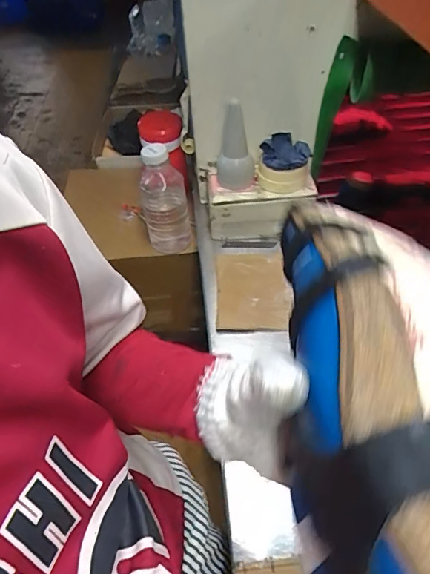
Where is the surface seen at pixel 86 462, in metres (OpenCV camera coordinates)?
(-0.077, 0.106, 0.258)

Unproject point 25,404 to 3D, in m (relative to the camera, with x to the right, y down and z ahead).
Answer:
(-0.095, 0.059, 0.216)

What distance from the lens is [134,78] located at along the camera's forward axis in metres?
1.26

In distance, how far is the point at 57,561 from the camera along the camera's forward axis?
234 millimetres

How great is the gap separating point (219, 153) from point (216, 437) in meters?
0.61

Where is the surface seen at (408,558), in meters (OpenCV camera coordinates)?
(0.058, 0.082, 0.129)

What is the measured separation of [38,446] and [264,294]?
523mm

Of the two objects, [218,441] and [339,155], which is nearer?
[218,441]

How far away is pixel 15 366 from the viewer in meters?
0.21

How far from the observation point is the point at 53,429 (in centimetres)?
23.6

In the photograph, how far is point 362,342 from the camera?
0.594 feet

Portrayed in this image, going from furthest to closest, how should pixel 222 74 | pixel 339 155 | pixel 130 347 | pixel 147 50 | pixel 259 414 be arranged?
pixel 147 50, pixel 339 155, pixel 222 74, pixel 130 347, pixel 259 414

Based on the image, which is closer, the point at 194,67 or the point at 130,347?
the point at 130,347

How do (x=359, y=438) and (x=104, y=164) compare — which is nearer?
(x=359, y=438)

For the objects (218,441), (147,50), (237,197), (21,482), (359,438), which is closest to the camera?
(359,438)

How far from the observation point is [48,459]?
0.23 meters

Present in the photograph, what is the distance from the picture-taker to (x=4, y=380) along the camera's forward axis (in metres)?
0.20

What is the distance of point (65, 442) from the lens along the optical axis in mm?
246

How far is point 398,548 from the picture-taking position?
132 mm

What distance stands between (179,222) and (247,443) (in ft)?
2.29

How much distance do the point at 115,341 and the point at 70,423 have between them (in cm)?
12.5

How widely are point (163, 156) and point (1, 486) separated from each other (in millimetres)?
680

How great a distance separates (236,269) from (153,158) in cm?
25.6
